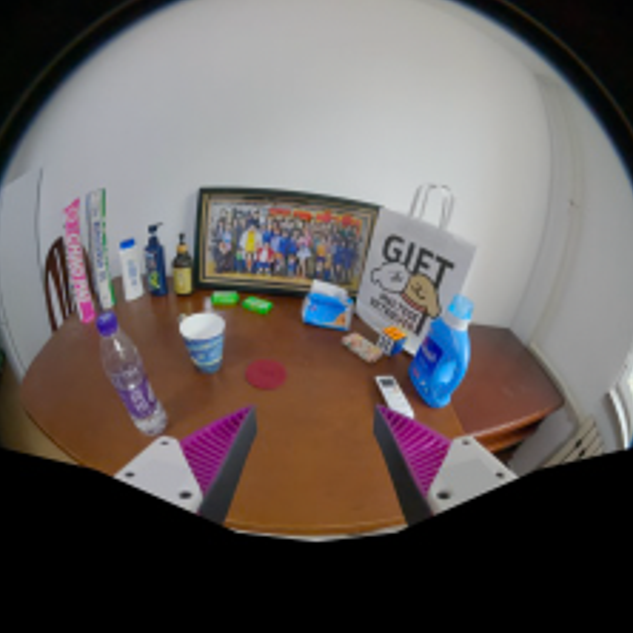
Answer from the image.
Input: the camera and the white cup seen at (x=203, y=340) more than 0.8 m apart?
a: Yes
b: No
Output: b: No
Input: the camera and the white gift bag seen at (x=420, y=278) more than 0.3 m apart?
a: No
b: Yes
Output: b: Yes
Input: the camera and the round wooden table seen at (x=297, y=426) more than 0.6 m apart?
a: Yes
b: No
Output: b: No
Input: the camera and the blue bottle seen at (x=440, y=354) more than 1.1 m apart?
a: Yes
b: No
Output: b: No
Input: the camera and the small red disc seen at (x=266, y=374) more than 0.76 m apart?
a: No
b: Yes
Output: a: No
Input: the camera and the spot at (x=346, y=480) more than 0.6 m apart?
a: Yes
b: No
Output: b: No
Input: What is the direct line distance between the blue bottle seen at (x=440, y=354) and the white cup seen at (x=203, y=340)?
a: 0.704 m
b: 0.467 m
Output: b: 0.467 m
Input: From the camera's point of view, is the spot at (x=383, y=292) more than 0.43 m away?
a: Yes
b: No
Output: a: Yes
